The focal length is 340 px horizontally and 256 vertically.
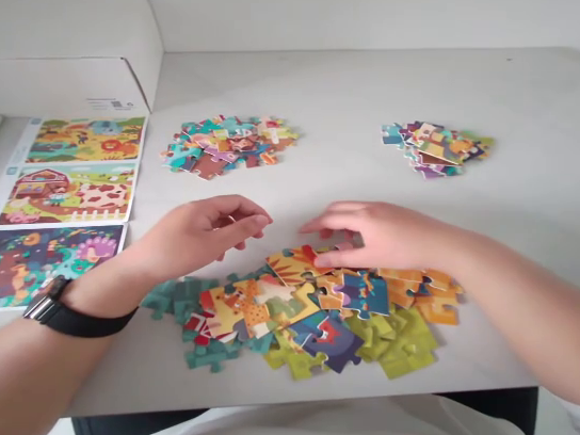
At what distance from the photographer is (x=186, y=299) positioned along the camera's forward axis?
36.0 cm

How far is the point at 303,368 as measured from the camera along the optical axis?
33.6 centimetres

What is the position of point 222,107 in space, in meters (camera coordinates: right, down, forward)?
(-0.112, -0.238, 0.521)

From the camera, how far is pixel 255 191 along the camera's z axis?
1.438ft

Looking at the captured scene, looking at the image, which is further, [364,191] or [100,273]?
[364,191]

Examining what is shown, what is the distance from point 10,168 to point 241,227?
380mm

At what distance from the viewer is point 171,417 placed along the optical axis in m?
0.448

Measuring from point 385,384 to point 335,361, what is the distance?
60 mm

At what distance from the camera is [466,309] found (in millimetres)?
388

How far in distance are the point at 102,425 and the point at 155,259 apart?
1.205 ft

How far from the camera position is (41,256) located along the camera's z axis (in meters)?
0.375

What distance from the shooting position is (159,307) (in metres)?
0.358

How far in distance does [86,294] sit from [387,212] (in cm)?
28.0

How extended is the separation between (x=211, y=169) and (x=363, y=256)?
254mm

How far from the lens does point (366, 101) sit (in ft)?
1.874

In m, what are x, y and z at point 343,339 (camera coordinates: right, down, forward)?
(0.049, 0.150, 0.336)

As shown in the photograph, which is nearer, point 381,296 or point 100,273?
point 100,273

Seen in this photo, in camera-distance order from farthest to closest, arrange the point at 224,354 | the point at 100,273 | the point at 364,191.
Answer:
the point at 364,191 → the point at 224,354 → the point at 100,273

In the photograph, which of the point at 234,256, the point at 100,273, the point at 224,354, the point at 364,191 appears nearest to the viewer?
the point at 100,273

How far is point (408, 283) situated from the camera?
1.261ft

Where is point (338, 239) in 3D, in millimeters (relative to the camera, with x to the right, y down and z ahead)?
(56, 33, 406)

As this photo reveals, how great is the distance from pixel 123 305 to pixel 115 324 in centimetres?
3.3
